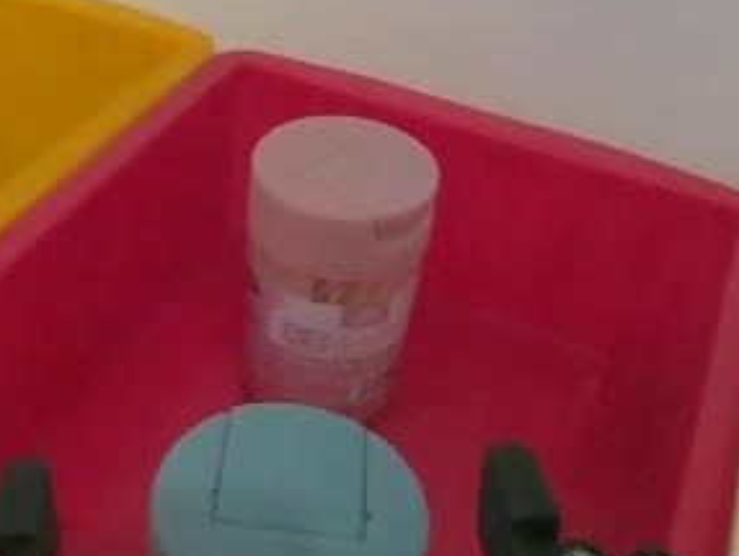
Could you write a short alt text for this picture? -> A robot's gripper reaches over two round-lidded containers in a bright bin.
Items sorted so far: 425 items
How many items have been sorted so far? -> So far, 425 items have been sorted.
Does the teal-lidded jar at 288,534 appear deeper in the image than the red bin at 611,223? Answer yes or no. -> No.
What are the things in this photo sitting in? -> A plastic bin
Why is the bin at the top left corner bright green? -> The bin at the top left corner is actually yellow, not green.
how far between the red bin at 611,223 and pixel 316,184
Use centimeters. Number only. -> 10.5
